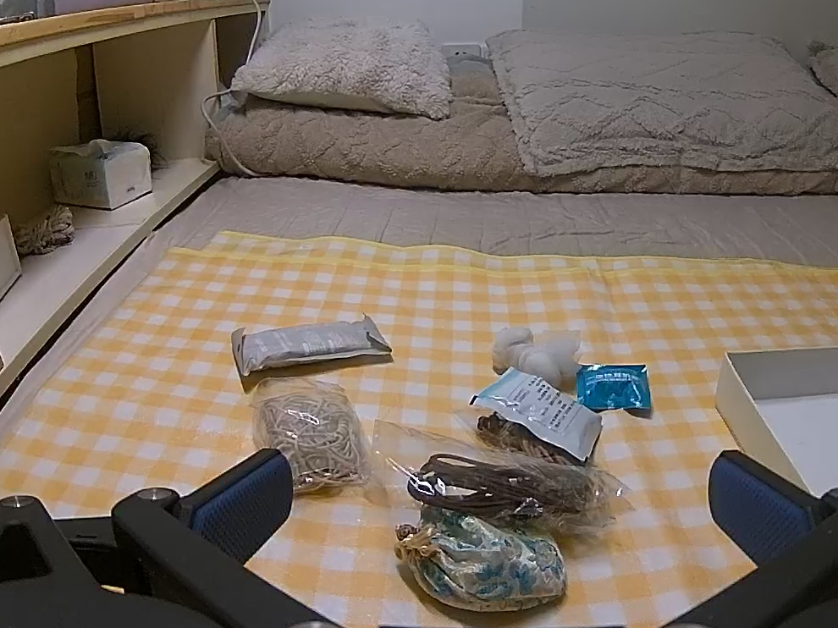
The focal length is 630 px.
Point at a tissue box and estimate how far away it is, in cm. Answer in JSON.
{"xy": [100, 173], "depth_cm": 75.8}
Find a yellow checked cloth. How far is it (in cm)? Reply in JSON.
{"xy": [146, 402], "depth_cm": 45.7}
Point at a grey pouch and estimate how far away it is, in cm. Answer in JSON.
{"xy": [269, 349], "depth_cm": 52.3}
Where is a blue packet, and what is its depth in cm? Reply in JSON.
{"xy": [608, 383], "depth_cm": 53.9}
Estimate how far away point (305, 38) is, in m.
1.026
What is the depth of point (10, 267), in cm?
56.0
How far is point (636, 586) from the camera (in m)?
0.355
